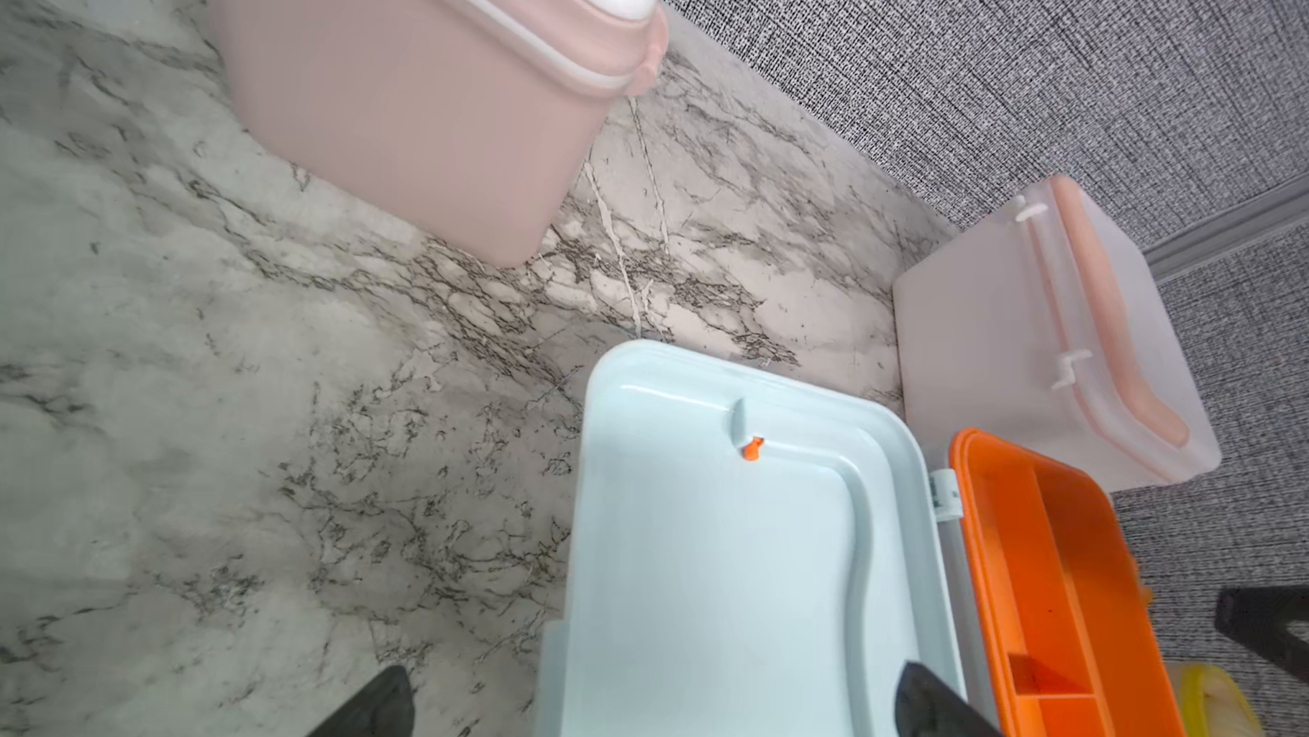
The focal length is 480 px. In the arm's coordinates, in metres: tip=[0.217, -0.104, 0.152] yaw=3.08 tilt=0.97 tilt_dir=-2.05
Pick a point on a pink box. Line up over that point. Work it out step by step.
Pink box: pixel (434, 89)
Spot straight below the gripper: (541, 666)
Gap right in the image ≈ -0.059 m
Gap up in the image ≈ 0.195 m
Image right, in the arm's axes = (cos(yaw), sin(yaw)) = (cos(3.08), sin(3.08)) = (-0.998, 0.062)
Image up, in the arm's axes = (-sin(yaw), cos(yaw)) = (-0.062, -0.998)
Move = gap right × image right + gap up × image up = -0.059 × (-0.998, 0.062) + 0.195 × (-0.062, -0.998) = (0.047, -0.198) m
New position = tip + move = (0.217, -0.104) + (0.047, -0.198) = (0.264, -0.302) m
Distance to move = √(0.047² + (-0.198)²) = 0.204 m
Lined up before moving (within 0.02 m)? 0.204 ≥ 0.02, so no
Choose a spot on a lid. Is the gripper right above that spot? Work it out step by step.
Lid: pixel (755, 584)
Spot straight below the gripper: (541, 666)
Gap right in the image ≈ 0.082 m
Gap up in the image ≈ 0.024 m
Image right, in the arm's axes = (cos(yaw), sin(yaw)) = (cos(3.08), sin(3.08)) = (-0.998, 0.062)
Image up, in the arm's axes = (-sin(yaw), cos(yaw)) = (-0.062, -0.998)
Move = gap right × image right + gap up × image up = 0.082 × (-0.998, 0.062) + 0.024 × (-0.062, -0.998) = (-0.083, -0.019) m
New position = tip + move = (0.217, -0.104) + (-0.083, -0.019) = (0.134, -0.123) m
Distance to move = √((-0.083)² + (-0.019)²) = 0.085 m
Lined up (within 0.02 m)? 0.085 ≥ 0.02, so no
